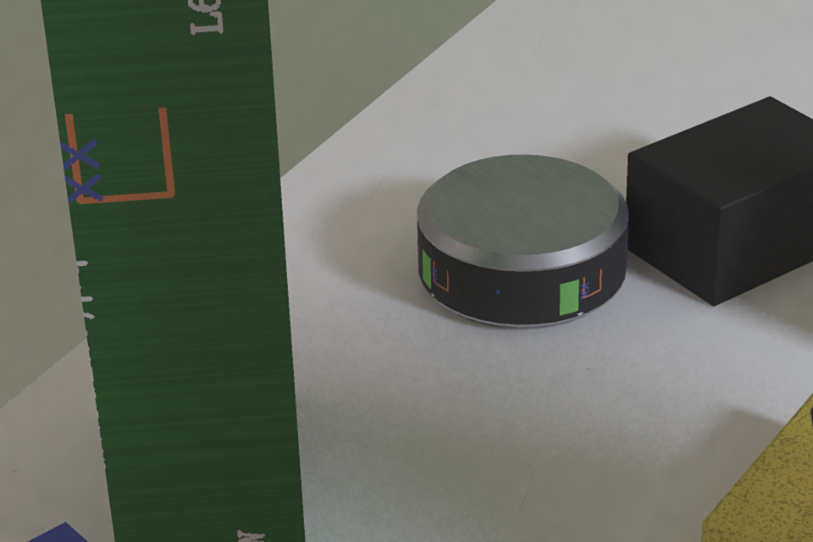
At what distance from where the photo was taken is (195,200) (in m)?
0.493

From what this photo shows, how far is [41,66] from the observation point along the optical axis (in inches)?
117.07

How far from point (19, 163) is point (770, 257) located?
6.691 ft

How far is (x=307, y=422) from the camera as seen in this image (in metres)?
0.755

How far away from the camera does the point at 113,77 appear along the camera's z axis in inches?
18.61

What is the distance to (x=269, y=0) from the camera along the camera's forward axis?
313.9cm

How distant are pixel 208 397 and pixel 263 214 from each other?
5.7cm

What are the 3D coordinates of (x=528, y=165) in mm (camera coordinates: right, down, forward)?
(51, -44, 838)

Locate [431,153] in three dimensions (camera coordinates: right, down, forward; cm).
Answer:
(1.1, -5.3, 91.8)

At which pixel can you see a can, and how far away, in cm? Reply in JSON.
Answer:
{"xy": [522, 241], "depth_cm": 79.0}

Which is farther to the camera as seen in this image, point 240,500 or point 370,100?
point 370,100

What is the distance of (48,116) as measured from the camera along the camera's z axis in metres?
2.847

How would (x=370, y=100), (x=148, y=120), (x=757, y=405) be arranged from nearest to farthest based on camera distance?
(x=148, y=120)
(x=757, y=405)
(x=370, y=100)

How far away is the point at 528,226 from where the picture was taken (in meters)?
0.799

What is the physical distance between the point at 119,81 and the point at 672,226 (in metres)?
0.383

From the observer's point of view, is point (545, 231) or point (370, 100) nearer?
point (545, 231)

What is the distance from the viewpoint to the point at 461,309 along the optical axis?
80.1 cm

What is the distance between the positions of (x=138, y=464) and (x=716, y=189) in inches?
13.15
